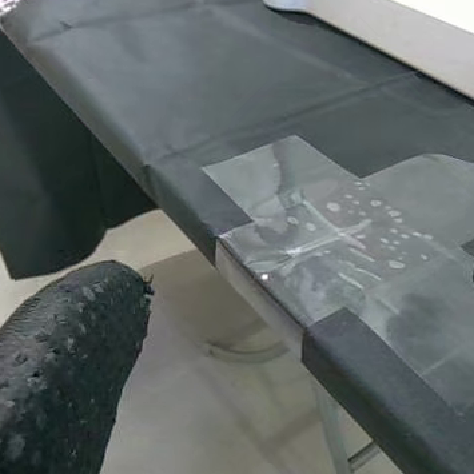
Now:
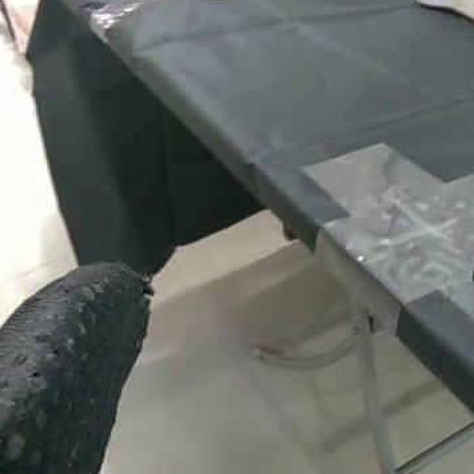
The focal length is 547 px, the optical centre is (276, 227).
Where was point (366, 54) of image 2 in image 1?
[283, 36]
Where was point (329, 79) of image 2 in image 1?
[240, 65]
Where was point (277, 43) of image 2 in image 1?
[187, 27]
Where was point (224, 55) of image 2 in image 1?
[128, 42]
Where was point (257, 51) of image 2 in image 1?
[164, 36]
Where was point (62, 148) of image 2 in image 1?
out of view
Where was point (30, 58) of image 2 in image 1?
out of view
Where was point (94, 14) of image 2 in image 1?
out of view
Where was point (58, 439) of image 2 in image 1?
on the gripper
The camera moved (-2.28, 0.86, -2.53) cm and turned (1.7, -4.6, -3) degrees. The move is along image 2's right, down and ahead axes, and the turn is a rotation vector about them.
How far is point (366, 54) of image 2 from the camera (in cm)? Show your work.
Same point in image 1: (283, 36)
Lens distortion: small
Without the rotation = (283, 36) rotated by (-1.7, 4.6, 3) degrees = (336, 55)
Parallax in x = 336 - 366 = -30 px
Pixels from centre = 336 - 276 = 60 px
Depth = (focal length * move right - pixels from centre * move ahead) / parallax = (547 * (-2.28) - 60 * (-2.53)) / (-30) = (-1247.16 - (-151.8)) / (-30) = -1095.36 / (-30) = 36.5 cm
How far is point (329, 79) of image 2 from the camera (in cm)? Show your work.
Same point in image 1: (240, 65)
Lens distortion: small
Without the rotation = (240, 65) rotated by (-1.7, 4.6, 3) degrees = (292, 82)
Parallax in x = 292 - 329 = -37 px
Pixels from centre = 292 - 276 = 16 px
Depth = (focal length * move right - pixels from centre * move ahead) / parallax = (547 * (-2.28) - 16 * (-2.53)) / (-37) = (-1247.16 - (-40.48)) / (-37) = -1206.68 / (-37) = 32.6 cm
